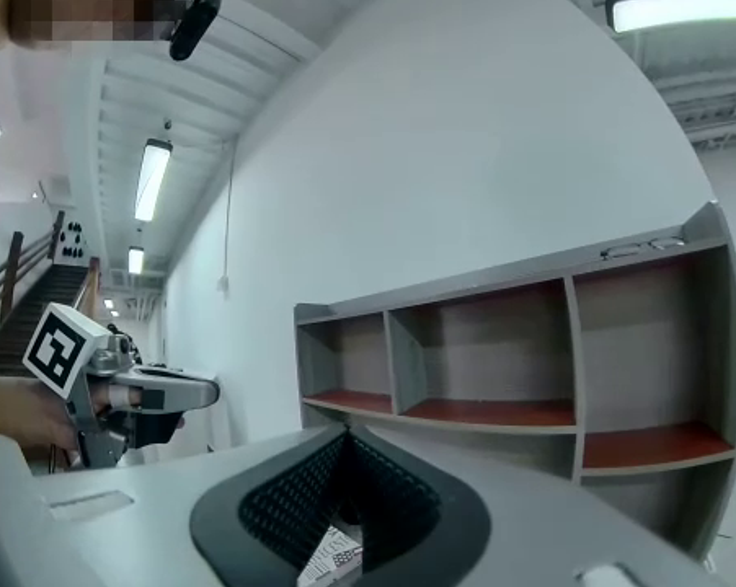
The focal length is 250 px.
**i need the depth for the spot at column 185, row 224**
111.0 in.

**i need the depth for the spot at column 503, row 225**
18.1 in.

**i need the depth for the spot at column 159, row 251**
133.7 in.

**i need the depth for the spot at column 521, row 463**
15.0 in.

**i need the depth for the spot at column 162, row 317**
152.8 in.

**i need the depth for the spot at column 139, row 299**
172.5 in.

